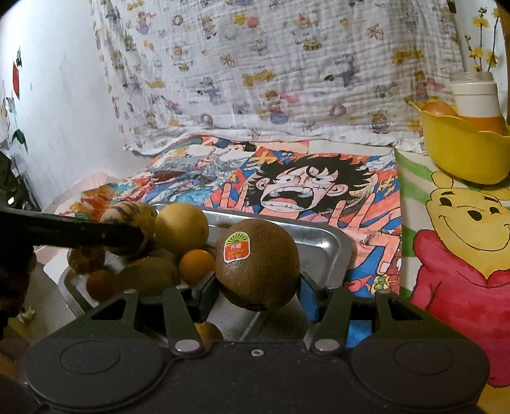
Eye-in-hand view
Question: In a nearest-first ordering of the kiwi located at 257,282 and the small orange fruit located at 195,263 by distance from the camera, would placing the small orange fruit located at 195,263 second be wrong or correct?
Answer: correct

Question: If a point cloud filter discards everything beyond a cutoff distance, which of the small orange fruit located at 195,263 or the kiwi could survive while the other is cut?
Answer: the kiwi

